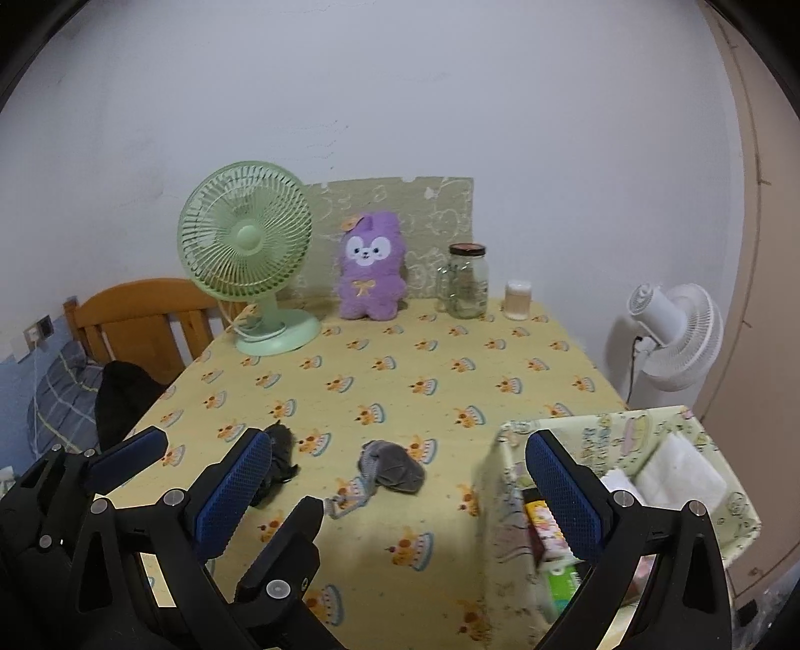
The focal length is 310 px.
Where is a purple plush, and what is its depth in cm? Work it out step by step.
Pixel: (373, 247)
Edge pixels: (341, 266), (400, 266)
Size in the image = 400 − 341 = 59 px
Real size ≈ 11.9 cm
Depth = focal length × real size ÷ size in the image = 310 × 11.9 ÷ 59 = 62.5 cm
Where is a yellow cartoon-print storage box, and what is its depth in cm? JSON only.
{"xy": [606, 441], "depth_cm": 19.7}
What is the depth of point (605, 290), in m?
0.677
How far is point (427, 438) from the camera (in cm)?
32.7
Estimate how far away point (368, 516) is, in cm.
24.1
